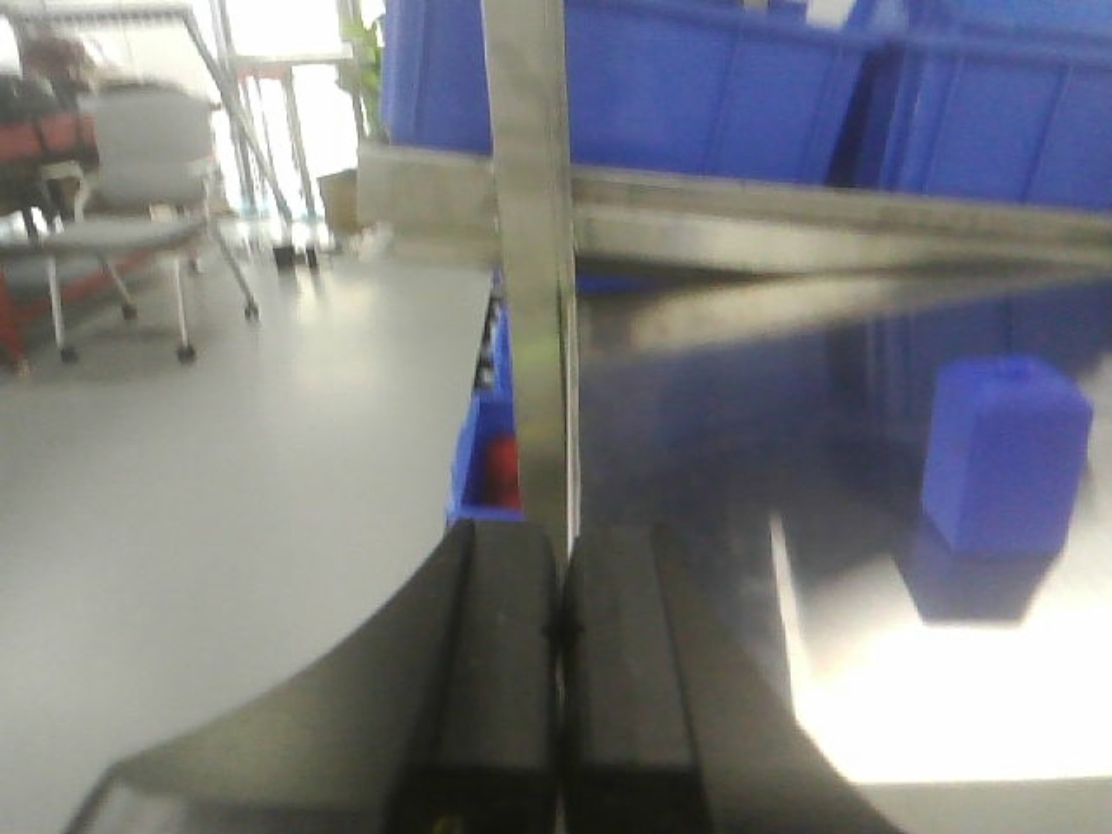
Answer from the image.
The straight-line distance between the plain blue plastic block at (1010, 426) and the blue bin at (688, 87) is 0.560 meters.
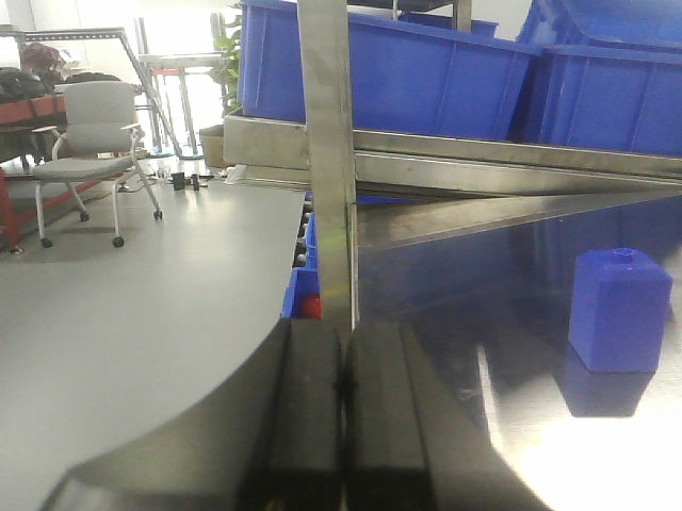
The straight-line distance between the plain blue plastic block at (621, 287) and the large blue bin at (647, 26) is 0.963 meters.
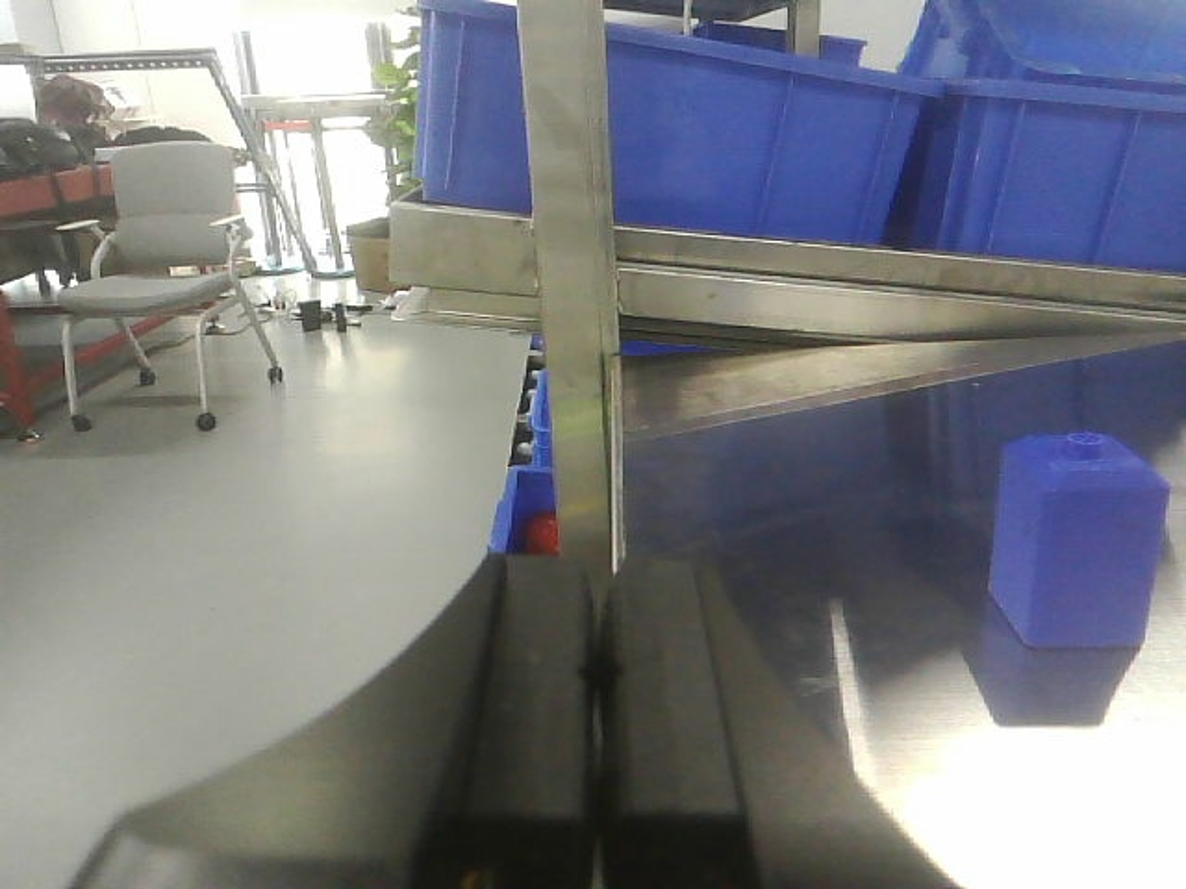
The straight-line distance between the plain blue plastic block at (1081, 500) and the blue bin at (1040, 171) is 0.561 meters.
